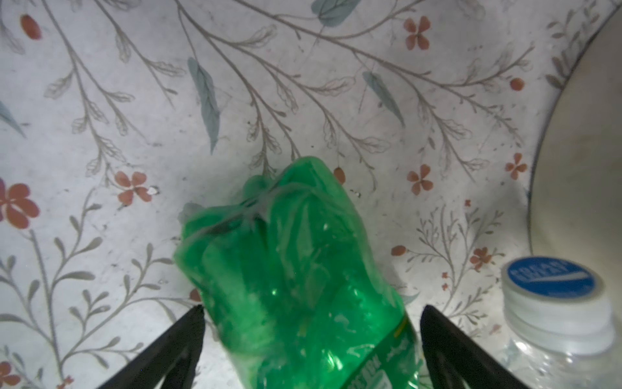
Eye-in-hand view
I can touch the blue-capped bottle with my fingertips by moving 100 mm to the right, 3 mm down and 11 mm back.
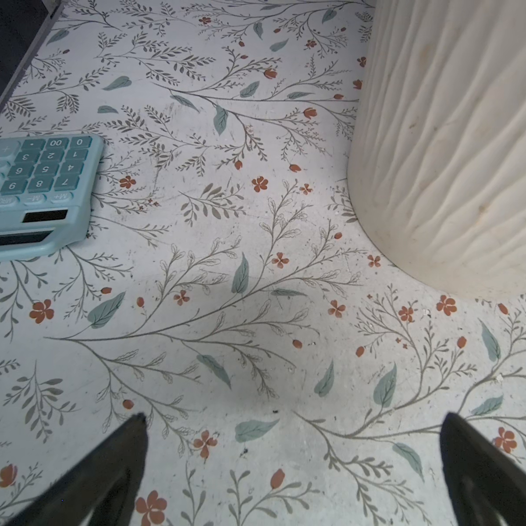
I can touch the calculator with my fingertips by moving 229 mm to the left, 18 mm up and 181 mm forward.
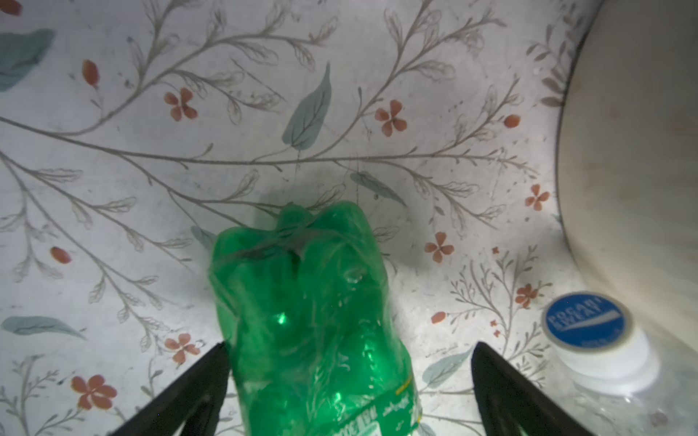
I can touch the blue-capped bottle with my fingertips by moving 105 mm to the right, 6 mm down and 5 mm back.
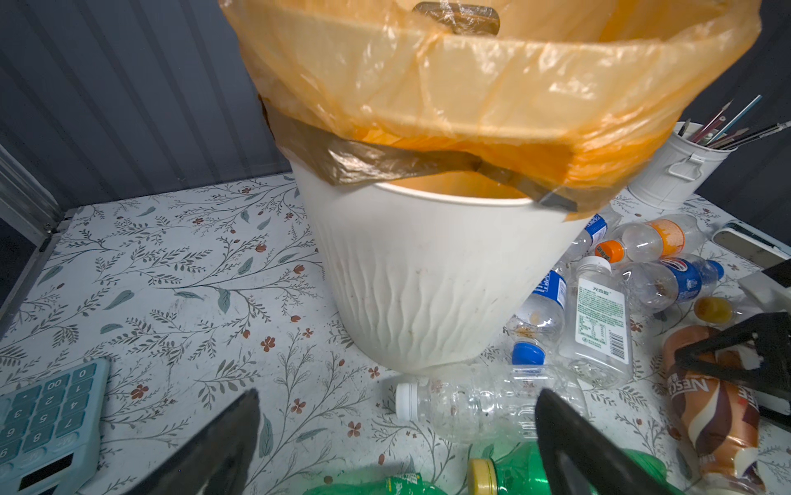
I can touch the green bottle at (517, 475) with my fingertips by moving 99 mm to the right, 165 mm down and 60 mm forward.
